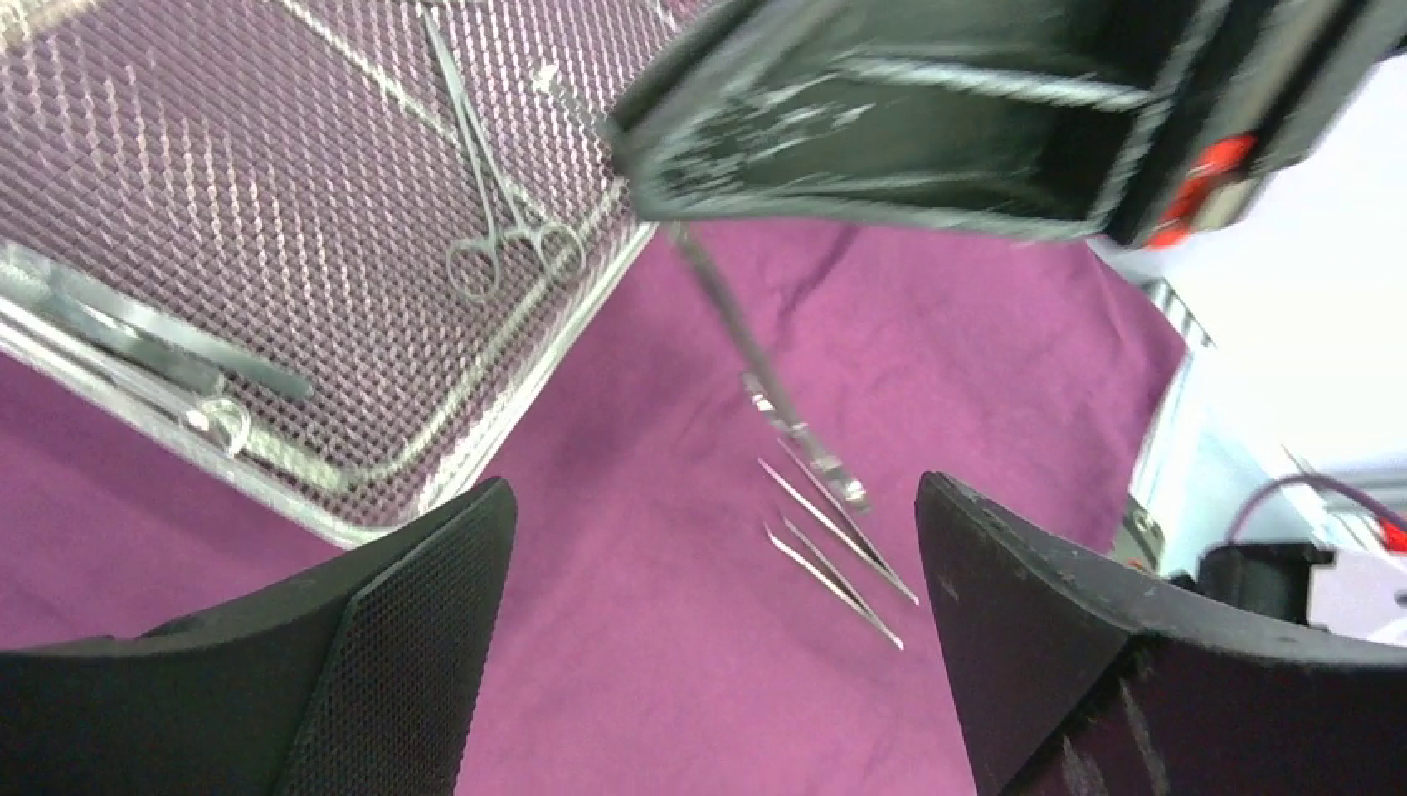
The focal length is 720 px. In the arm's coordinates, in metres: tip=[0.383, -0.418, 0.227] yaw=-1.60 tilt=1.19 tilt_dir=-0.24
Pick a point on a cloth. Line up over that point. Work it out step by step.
Cloth: pixel (691, 679)
Going straight down, the gripper lands at: (512, 547)
Offset right in the image ≈ 0.092 m
Offset up in the image ≈ -0.060 m
Image right, in the arm's axes = (cos(yaw), sin(yaw)) = (cos(-1.60), sin(-1.60)) = (-0.029, -1.000)
Image up, in the arm's axes = (-sin(yaw), cos(yaw)) = (1.000, -0.029)
Move = offset right · image right + offset up · image up = 0.092 · (-0.029, -1.000) + (-0.060) · (1.000, -0.029) = (-0.063, -0.090) m
Target = tip + move = (0.383, -0.418) + (-0.063, -0.090) = (0.320, -0.508) m
Length of the move = √((-0.063)² + (-0.090)²) = 0.110 m
Already lined up (within 0.02 m)? 0.110 ≥ 0.02, so no
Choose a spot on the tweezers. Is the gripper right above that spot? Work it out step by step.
Tweezers: pixel (823, 571)
Going straight down, the gripper lands at: (512, 547)
Offset right in the image ≈ 0.173 m
Offset up in the image ≈ -0.007 m
Image right, in the arm's axes = (cos(yaw), sin(yaw)) = (cos(-1.60), sin(-1.60)) = (-0.029, -1.000)
Image up, in the arm's axes = (-sin(yaw), cos(yaw)) = (1.000, -0.029)
Move = offset right · image right + offset up · image up = 0.173 · (-0.029, -1.000) + (-0.007) · (1.000, -0.029) = (-0.012, -0.173) m
Target = tip + move = (0.383, -0.418) + (-0.012, -0.173) = (0.371, -0.591) m
Length of the move = √((-0.012)² + (-0.173)²) = 0.173 m
Lined up (within 0.02 m)? 0.173 ≥ 0.02, so no
